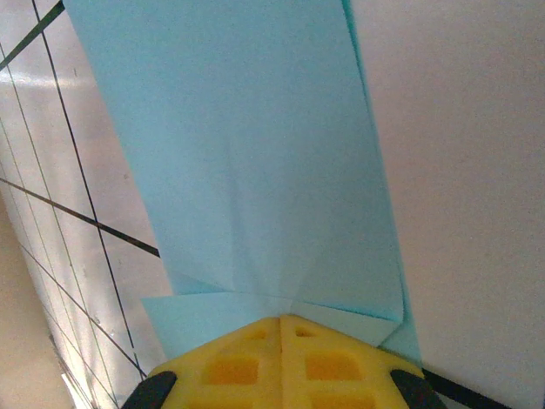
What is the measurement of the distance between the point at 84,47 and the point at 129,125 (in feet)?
0.13

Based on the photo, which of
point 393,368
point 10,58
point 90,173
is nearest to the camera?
point 393,368

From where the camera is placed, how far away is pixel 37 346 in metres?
0.58

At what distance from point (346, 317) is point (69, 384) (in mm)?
697

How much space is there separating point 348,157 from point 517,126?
0.03m

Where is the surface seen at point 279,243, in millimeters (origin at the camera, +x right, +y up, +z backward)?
(2, -10, -85)

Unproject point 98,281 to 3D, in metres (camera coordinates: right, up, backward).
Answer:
(-0.116, -0.051, -0.228)

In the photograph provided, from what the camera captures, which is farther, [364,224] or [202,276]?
[202,276]

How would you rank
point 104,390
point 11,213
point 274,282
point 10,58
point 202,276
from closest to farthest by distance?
point 274,282 < point 202,276 < point 10,58 < point 104,390 < point 11,213

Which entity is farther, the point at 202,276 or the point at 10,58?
the point at 10,58

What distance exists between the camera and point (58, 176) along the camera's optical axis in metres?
0.22

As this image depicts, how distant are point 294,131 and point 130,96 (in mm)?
75

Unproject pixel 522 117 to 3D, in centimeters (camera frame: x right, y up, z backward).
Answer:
(3.2, 1.1, -4.4)

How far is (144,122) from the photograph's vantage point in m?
0.12

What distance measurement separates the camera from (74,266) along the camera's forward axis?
27.1cm

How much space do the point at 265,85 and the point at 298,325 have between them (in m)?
0.06

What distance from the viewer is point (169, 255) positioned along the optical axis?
0.431ft

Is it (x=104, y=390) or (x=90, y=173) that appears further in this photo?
(x=104, y=390)

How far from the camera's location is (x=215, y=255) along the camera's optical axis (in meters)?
0.11

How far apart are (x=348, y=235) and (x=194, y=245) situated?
2.50 inches

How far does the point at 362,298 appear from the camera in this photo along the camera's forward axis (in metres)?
0.07

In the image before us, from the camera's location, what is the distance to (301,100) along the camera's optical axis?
0.07 metres

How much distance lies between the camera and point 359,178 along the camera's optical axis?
63 mm
